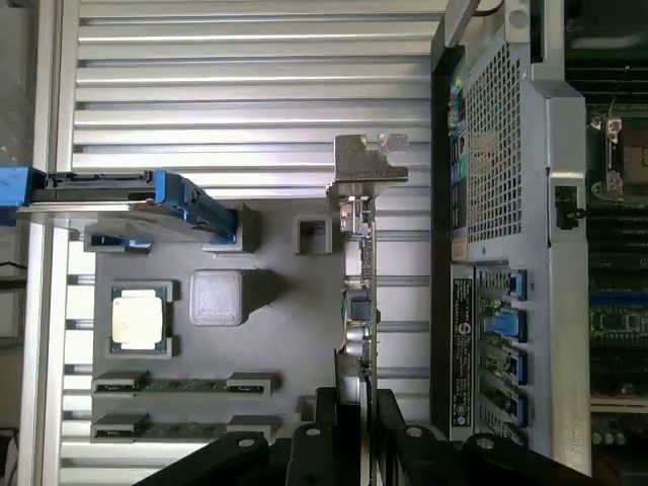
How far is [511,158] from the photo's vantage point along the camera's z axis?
0.702ft

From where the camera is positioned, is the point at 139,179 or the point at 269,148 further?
the point at 269,148

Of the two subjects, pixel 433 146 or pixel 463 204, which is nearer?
pixel 463 204

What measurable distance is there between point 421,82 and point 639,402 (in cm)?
31.4

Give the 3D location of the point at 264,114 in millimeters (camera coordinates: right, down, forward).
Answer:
(-52, -120, 358)

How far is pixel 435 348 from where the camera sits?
0.326 metres

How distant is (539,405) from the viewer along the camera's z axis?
7.08 inches

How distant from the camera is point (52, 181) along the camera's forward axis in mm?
197

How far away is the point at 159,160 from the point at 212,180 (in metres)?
0.053

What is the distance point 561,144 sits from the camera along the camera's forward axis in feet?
0.574

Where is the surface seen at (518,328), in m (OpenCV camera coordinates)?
(0.097, 0.040, 0.196)

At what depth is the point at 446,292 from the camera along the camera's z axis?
325 millimetres

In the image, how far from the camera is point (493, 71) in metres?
0.242

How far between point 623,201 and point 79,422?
0.498 meters

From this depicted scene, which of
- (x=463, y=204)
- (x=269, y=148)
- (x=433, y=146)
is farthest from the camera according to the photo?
(x=269, y=148)

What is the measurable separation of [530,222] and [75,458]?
0.405 metres

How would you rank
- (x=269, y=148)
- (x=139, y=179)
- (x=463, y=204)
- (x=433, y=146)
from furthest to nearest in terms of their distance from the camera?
(x=269, y=148), (x=433, y=146), (x=463, y=204), (x=139, y=179)

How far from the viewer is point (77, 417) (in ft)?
1.142

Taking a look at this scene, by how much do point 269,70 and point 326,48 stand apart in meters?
0.055

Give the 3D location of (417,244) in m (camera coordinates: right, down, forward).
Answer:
(0.082, -0.003, 0.345)

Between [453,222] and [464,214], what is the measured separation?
25mm

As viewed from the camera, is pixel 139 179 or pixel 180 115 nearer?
pixel 139 179

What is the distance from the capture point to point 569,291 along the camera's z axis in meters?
0.171
